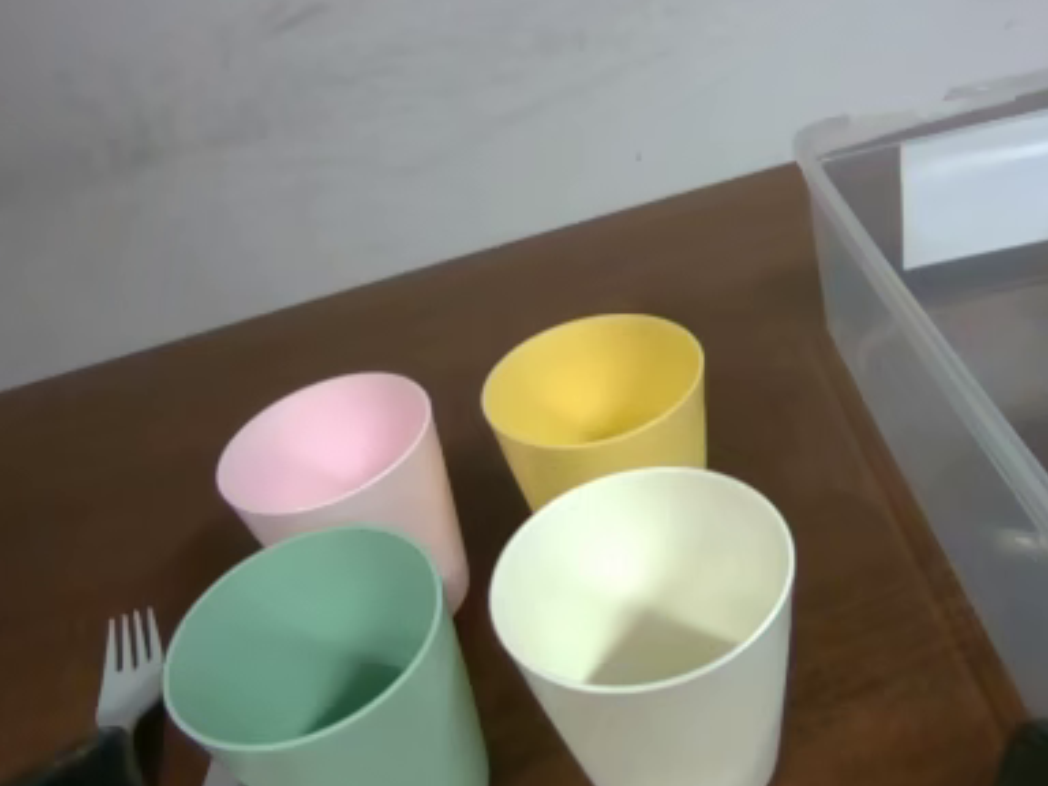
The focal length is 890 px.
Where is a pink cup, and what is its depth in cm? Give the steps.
Position in the image: (334, 459)
Opposite edges: (242, 429), (451, 501)
Size in the image = √((451 − 242)² + (501 − 429)²) = 221 px
Real size ≈ 8.0 cm
Depth = focal length × real size ÷ size in the image = 890 × 8.0 ÷ 221 = 32.2 cm
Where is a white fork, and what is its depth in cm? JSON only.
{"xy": [132, 634], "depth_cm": 37.4}
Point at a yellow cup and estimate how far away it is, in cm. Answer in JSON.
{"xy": [593, 391], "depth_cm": 33.7}
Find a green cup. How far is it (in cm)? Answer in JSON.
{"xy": [320, 697], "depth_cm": 29.1}
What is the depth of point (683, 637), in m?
0.277
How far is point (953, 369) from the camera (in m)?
0.246
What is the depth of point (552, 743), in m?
0.289
